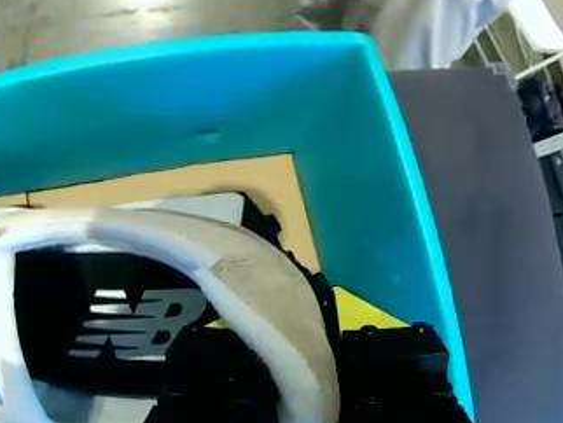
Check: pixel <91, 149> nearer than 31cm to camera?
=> Yep
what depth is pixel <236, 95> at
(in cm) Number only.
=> 18.0
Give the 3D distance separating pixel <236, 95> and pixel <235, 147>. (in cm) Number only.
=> 7.4
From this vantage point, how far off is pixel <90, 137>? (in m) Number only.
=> 0.180
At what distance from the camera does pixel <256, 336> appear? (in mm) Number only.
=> 83
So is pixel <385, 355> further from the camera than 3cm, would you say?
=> Yep
